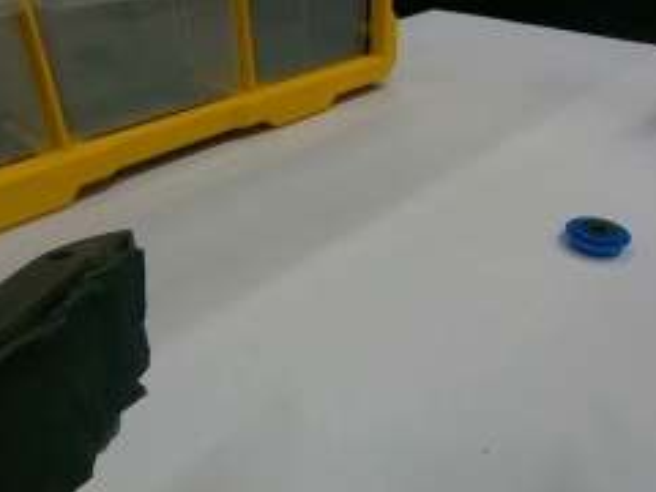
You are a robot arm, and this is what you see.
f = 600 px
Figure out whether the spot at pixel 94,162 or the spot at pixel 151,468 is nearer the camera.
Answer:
The spot at pixel 151,468.
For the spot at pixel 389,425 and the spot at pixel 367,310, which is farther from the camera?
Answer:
The spot at pixel 367,310.
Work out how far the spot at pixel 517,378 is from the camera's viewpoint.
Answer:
7.9 inches.
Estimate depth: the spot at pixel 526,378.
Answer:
7.9 inches.
